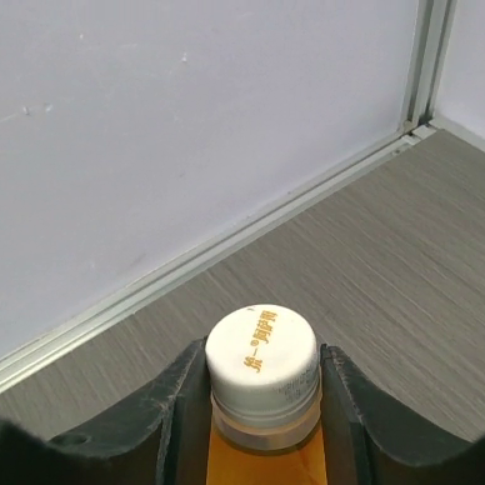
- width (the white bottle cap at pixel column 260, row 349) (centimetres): 2.7
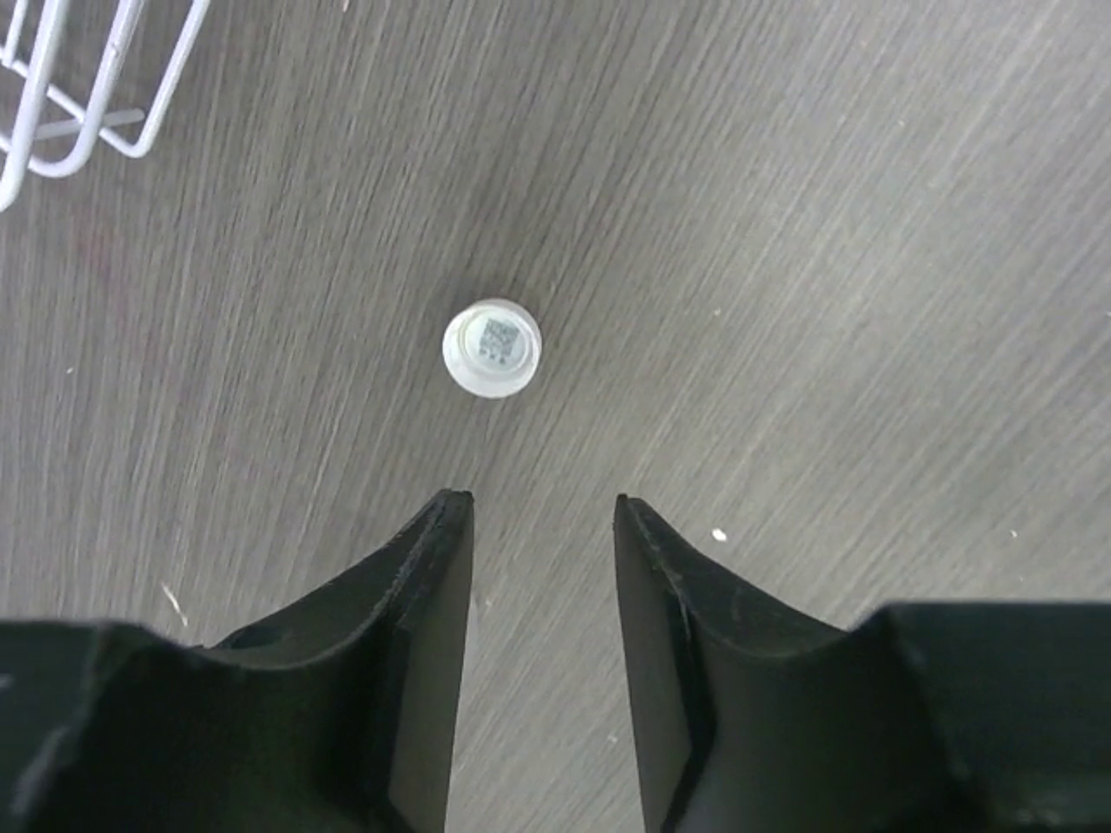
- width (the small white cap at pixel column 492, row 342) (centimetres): 3.1
